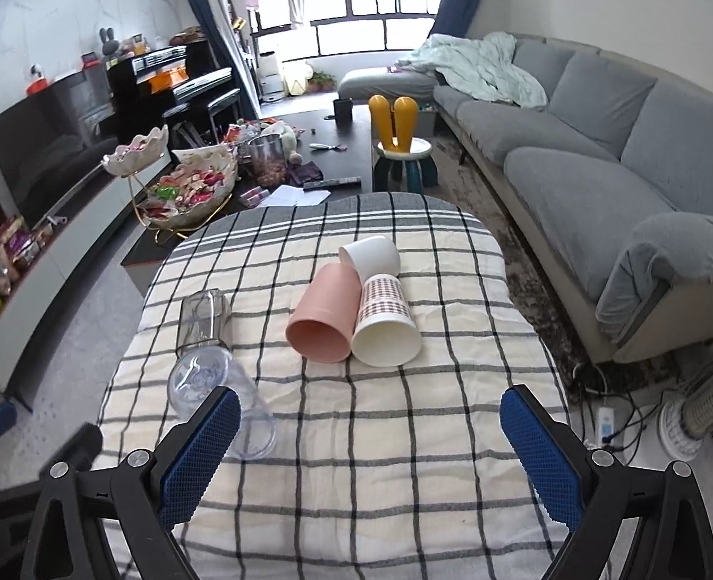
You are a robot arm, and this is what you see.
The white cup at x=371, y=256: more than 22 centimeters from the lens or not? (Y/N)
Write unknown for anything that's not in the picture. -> Y
